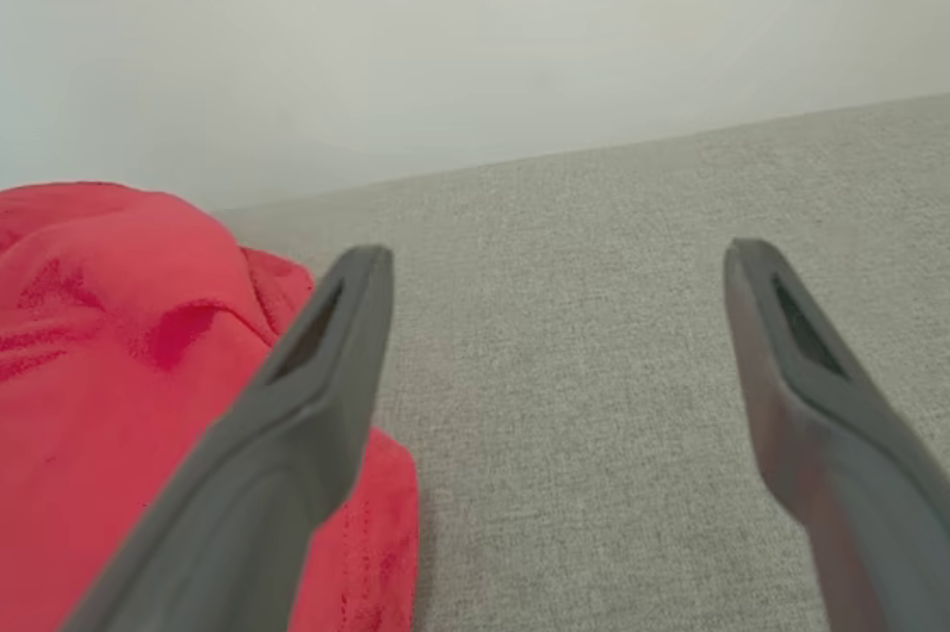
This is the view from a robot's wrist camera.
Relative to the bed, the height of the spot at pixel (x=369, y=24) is 3.1 centimeters.
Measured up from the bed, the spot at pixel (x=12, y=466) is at 0.0 centimeters.
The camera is 18.4 centimeters above the bed.
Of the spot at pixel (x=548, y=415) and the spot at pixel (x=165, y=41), the spot at pixel (x=548, y=415) is lower.
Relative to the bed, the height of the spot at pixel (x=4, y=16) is 6.8 centimeters.
